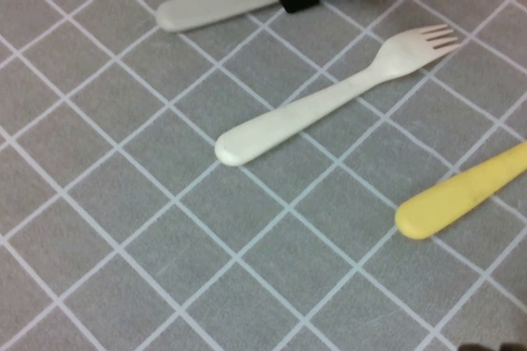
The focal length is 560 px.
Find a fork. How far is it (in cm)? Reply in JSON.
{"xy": [409, 50], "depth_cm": 32.2}
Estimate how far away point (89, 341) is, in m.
0.276
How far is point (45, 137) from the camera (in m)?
0.322
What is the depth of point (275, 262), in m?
0.287
